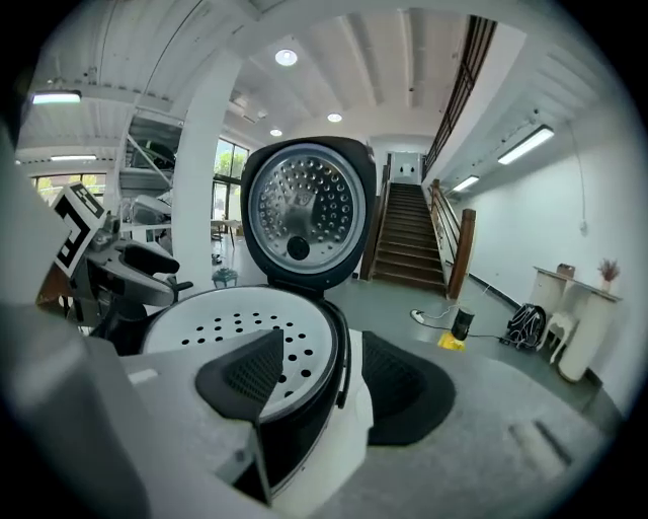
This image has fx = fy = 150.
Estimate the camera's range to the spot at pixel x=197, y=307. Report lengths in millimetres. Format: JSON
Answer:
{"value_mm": 201}
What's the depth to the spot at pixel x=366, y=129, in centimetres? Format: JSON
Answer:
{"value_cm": 458.4}
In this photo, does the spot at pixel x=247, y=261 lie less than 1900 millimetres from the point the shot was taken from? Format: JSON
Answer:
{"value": false}
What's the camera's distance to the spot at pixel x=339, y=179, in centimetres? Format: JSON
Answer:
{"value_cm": 22.6}
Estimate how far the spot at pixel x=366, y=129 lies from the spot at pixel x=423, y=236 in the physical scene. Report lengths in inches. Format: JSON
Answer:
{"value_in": 182.0}
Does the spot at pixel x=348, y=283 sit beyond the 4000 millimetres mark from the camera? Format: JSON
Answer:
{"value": false}
